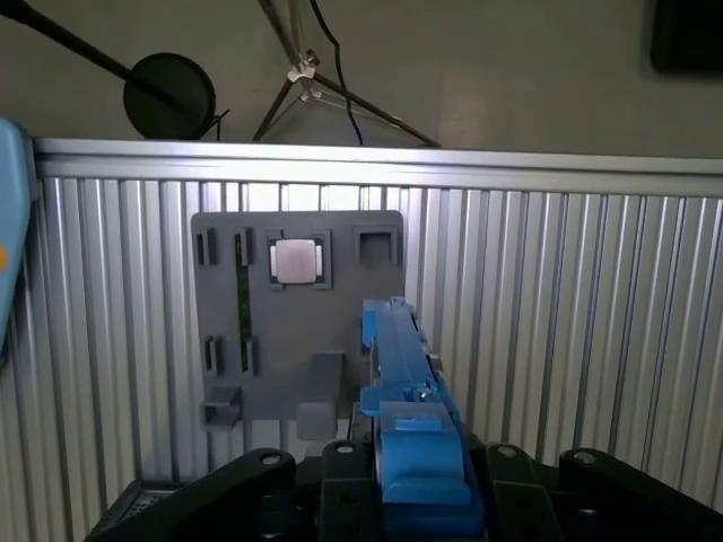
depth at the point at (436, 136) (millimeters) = 1202
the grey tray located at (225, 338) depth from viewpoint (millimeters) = 443
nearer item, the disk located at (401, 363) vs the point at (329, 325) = disk located at (401, 363)
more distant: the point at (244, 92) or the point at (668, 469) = point at (244, 92)
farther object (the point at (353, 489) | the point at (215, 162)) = point at (215, 162)
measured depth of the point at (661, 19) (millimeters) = 1182
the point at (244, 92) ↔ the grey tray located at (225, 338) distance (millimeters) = 923
